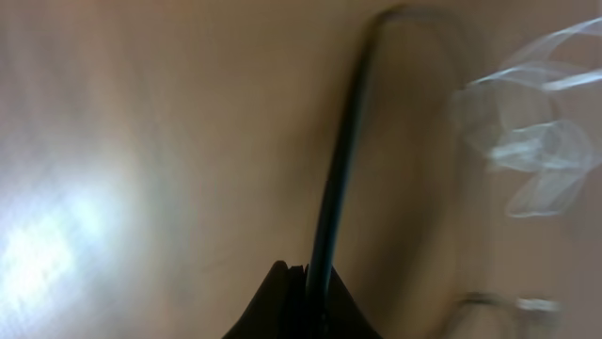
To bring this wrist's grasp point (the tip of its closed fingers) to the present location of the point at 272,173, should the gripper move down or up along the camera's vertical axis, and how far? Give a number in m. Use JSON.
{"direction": "up", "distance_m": 0.031}

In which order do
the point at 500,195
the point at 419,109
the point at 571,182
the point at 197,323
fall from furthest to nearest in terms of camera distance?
the point at 571,182, the point at 500,195, the point at 419,109, the point at 197,323

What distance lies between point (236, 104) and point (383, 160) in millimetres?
128

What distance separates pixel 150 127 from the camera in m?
0.206

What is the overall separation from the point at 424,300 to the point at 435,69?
0.703 ft

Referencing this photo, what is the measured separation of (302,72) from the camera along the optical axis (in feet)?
0.755

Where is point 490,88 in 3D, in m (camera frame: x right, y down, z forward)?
(0.175, -0.075, 0.282)

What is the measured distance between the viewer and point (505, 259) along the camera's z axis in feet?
1.034

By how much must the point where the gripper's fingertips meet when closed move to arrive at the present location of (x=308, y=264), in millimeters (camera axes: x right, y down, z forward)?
(5, 44, 156)

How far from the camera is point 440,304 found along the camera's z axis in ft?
0.978

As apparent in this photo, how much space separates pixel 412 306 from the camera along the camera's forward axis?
0.288 meters

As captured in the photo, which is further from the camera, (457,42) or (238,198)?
(457,42)

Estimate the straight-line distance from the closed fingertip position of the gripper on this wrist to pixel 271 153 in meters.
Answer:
0.145

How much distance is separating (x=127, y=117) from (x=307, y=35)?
0.455 ft

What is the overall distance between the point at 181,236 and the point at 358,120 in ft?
0.534

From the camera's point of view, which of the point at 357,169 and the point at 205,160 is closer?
the point at 205,160

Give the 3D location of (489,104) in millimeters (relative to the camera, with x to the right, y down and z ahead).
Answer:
(175, -61, 284)

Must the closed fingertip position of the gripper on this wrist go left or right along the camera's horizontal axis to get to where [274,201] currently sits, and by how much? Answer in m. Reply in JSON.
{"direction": "left", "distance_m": 0.021}

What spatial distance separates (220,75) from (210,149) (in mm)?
52

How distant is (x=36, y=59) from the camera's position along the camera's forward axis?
0.183 meters

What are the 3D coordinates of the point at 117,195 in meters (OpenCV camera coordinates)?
(-0.126, 0.017, 0.205)

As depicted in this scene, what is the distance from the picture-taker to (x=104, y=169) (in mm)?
201

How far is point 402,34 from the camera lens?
24.9 centimetres

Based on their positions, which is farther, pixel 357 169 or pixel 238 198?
pixel 357 169

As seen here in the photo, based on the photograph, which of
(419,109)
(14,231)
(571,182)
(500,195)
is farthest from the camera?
(571,182)

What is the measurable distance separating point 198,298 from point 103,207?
9.3 cm

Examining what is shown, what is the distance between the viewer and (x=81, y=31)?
0.188 meters
